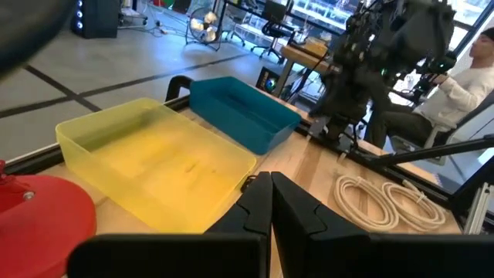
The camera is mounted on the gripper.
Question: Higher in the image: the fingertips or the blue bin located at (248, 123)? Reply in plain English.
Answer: The blue bin located at (248, 123) is higher in the image.

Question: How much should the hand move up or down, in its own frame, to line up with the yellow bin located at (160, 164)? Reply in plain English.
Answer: For the arm to point straight at the yellow bin located at (160, 164), its up/down shift in the end effector's frame is 13.3 centimeters down.

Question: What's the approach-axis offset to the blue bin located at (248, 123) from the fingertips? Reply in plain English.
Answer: Projected onto the approach axis, the distance from the fingertips to the blue bin located at (248, 123) comes to 43.3 centimeters.

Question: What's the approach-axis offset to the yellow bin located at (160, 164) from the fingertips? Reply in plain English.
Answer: Projected onto the approach axis, the distance from the fingertips to the yellow bin located at (160, 164) comes to 30.1 centimeters.

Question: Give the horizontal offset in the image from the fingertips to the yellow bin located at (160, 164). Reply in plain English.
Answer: The lateral shift required before the jaws line up with the yellow bin located at (160, 164) is 16.7 centimeters to the left.

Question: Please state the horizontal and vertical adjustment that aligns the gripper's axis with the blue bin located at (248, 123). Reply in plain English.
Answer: Aligning the claw with the blue bin located at (248, 123) in gripper coordinates takes 1.3 centimeters to the left and 9.6 centimeters down.

